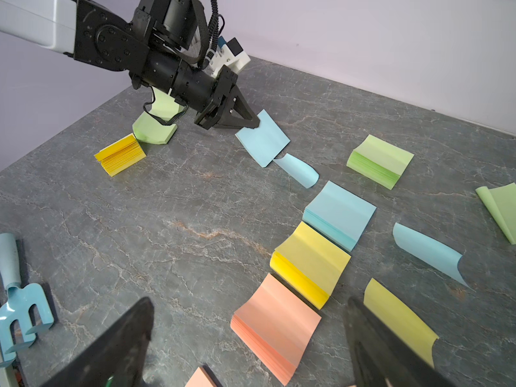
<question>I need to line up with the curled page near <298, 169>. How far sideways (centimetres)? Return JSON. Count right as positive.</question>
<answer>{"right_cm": 8.8}</answer>
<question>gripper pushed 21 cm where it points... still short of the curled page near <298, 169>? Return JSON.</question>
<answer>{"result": true}</answer>
